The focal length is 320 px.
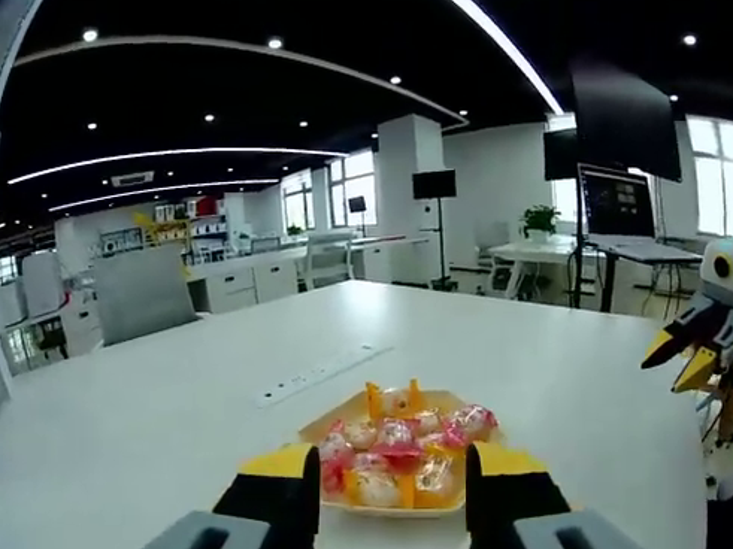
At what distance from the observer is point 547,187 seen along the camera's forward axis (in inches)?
160.35

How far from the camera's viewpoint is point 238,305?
226.8 centimetres

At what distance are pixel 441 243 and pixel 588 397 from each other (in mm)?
3935

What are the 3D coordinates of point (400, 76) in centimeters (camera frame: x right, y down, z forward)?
(35.9, -237.6, 322.4)

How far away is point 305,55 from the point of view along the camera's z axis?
2402mm

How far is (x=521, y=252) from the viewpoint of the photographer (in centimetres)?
208.2

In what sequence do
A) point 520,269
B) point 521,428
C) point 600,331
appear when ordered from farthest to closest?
point 520,269 → point 600,331 → point 521,428

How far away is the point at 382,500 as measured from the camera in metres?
0.207

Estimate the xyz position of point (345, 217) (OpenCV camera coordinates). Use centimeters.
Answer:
(-39.3, -106.4, 577.8)

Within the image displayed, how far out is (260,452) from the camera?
318 mm

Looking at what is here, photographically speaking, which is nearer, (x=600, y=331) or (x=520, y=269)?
(x=600, y=331)

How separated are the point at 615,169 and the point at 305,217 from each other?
17.930 ft

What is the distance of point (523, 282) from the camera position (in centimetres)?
227.3

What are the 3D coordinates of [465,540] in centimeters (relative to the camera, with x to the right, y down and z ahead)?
(7.6, 21.6, 17.8)

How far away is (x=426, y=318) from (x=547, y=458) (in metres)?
0.524

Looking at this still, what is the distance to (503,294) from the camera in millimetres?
2349

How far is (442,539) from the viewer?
0.185 m

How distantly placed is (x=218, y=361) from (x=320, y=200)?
538.0cm

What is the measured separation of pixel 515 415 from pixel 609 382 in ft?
0.604

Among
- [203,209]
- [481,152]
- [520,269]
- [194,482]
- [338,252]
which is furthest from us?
[203,209]

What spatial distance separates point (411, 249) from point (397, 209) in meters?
0.929

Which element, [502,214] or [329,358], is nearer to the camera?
[329,358]

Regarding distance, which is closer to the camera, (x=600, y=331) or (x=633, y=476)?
(x=633, y=476)
